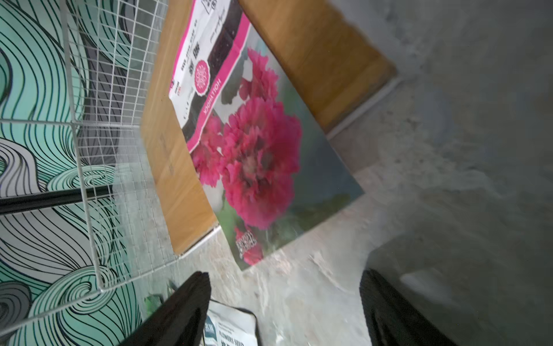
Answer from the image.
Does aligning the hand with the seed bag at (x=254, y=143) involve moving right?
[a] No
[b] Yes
a

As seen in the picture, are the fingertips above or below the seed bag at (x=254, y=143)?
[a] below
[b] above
a

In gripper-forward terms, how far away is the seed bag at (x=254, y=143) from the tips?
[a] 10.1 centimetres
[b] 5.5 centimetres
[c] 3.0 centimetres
b

